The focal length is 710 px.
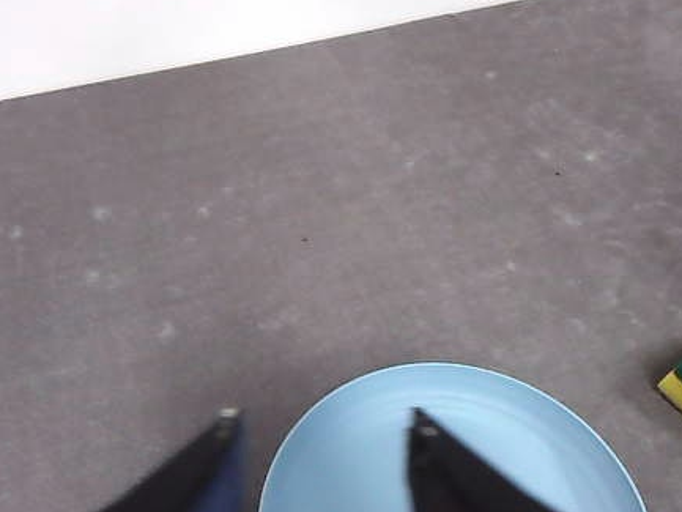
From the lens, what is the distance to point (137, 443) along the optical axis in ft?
1.41

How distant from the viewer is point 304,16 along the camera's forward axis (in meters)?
0.76

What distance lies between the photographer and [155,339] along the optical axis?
488mm

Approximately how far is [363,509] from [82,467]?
16.8cm

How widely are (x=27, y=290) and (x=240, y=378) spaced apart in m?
0.18

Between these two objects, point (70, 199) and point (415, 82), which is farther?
point (415, 82)

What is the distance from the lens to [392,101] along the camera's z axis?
2.315 ft

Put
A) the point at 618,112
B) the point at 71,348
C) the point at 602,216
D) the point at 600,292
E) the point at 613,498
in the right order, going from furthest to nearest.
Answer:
the point at 618,112 > the point at 602,216 > the point at 600,292 > the point at 71,348 > the point at 613,498

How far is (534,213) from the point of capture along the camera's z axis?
0.59 metres

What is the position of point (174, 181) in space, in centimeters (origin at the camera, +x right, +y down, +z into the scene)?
(-14.3, -6.3, 61.4)

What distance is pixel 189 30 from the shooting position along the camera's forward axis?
724 millimetres

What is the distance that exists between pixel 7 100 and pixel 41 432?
0.40 meters

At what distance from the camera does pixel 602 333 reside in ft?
1.63

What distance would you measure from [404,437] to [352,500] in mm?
52

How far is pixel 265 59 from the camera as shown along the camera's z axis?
2.502ft

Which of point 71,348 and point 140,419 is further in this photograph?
point 71,348

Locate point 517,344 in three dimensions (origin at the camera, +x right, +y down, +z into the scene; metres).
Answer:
(0.120, 0.060, 0.489)

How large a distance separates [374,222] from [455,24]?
0.35m

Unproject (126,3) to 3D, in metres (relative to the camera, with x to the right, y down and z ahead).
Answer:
(-0.202, -0.237, 0.684)

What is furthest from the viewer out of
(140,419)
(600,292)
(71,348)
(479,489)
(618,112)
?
(618,112)

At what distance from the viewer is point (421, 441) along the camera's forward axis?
116mm

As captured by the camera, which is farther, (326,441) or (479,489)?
(326,441)

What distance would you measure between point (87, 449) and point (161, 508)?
0.37 m
